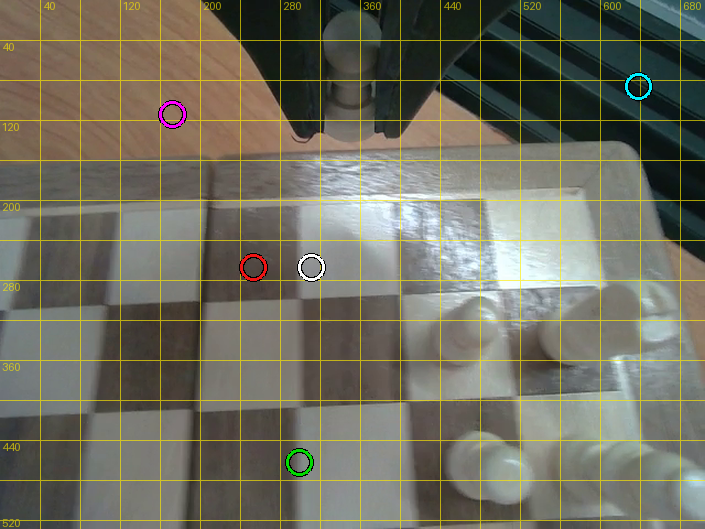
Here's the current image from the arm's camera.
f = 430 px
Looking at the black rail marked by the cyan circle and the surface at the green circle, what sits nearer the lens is the surface at the green circle.
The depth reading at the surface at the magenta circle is 7.2in.
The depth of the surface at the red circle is 5.2in.
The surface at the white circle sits 5.2in from the camera.
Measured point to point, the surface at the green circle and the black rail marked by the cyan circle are 8.1in apart.
